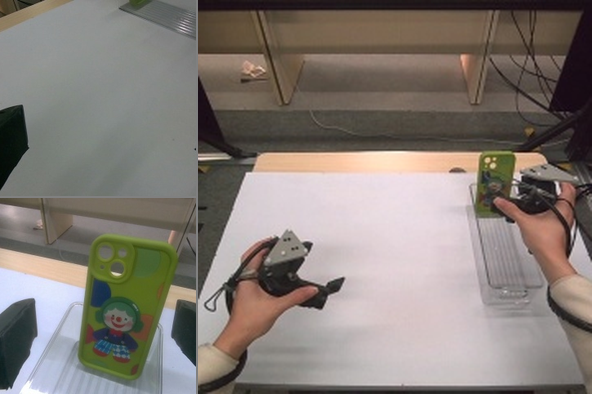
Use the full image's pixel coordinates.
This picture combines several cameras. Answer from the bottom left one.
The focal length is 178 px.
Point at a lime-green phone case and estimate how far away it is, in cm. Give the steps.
Location: (127, 306)
Endpoints: (85, 294), (160, 315)
Span in the image = √((160 - 85)² + (315 - 294)²) = 78 px
Real span ≈ 7.6 cm
Depth = focal length · real span / span in the image = 178 · 7.6 / 78 = 17.3 cm
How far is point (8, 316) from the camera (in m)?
0.08
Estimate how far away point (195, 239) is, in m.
1.96
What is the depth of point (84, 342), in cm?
20.5
